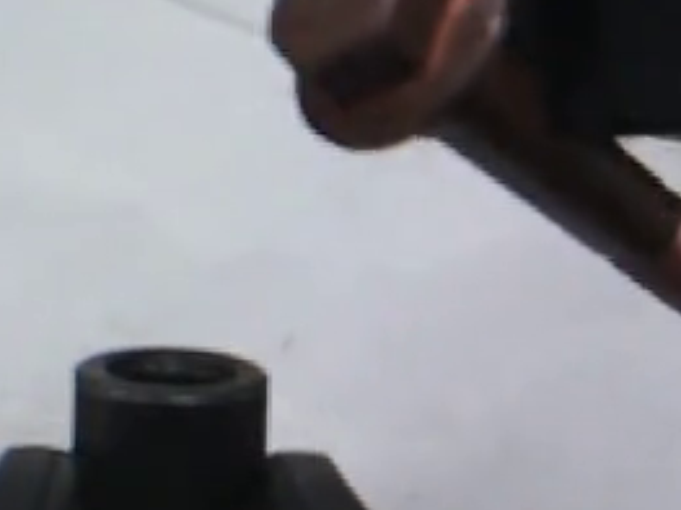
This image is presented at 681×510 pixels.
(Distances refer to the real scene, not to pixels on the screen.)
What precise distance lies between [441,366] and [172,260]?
0.12 m

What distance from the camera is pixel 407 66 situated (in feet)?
0.35

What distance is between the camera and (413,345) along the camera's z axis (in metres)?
0.53

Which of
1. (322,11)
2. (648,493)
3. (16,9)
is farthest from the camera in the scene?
(16,9)

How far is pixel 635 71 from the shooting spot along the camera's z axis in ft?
0.38

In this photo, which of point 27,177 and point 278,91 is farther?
point 278,91

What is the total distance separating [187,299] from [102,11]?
1.006ft

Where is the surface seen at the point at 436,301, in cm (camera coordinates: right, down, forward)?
(4.1, 2.0, 56.7)

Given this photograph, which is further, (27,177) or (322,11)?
(27,177)

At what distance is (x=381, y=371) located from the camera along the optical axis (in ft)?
1.66

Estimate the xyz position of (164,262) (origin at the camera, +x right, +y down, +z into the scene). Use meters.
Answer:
(-0.073, 0.003, 0.527)

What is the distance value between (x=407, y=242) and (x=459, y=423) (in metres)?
0.14

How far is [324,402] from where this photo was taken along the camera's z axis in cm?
47.7

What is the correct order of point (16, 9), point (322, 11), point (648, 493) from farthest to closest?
point (16, 9)
point (648, 493)
point (322, 11)

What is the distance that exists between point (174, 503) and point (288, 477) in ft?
0.03

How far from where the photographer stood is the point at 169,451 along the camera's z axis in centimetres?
10.7

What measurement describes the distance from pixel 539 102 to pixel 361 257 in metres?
0.46

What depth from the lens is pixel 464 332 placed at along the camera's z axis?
0.55 m

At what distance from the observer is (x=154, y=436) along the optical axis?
0.11 meters

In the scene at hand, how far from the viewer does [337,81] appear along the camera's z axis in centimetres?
11.0

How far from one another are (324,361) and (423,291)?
0.09 m

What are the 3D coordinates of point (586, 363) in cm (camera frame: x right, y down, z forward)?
(10.1, 4.5, 56.0)

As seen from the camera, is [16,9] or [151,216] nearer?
[151,216]
